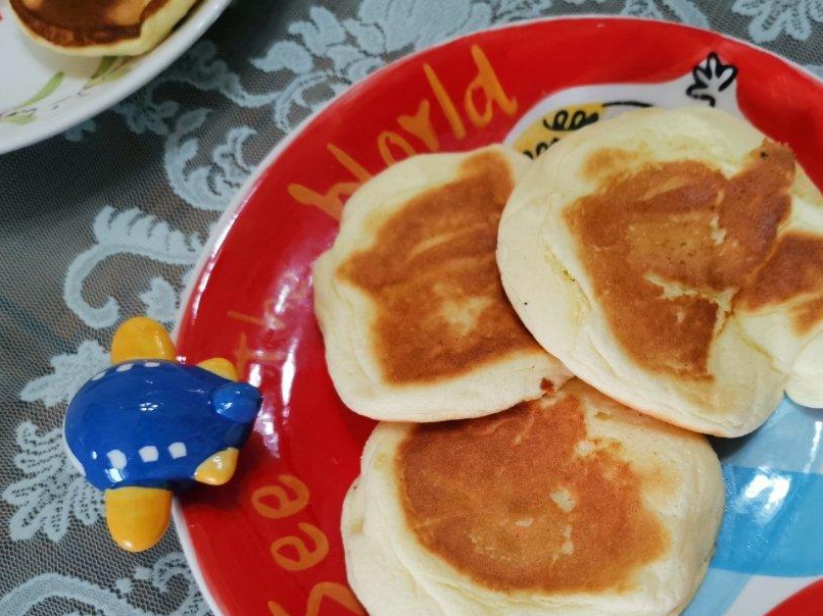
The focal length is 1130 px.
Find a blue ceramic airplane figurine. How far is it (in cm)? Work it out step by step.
Position in the image: (155, 429)
Edges: (113, 535), (175, 348)
Apparent size = sqrt((175 - 113)^2 + (535 - 348)^2) = 197 px
Real size ≈ 4.7 cm
Depth = focal length * real size / apparent size = 1130 * 4.7 / 197 = 27.0 cm
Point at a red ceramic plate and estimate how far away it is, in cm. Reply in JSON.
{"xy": [789, 480], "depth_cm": 29.6}
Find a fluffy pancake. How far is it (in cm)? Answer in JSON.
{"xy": [689, 269], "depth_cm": 28.5}
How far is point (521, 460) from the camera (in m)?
0.281
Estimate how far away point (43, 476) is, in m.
0.320
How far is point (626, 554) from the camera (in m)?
0.274
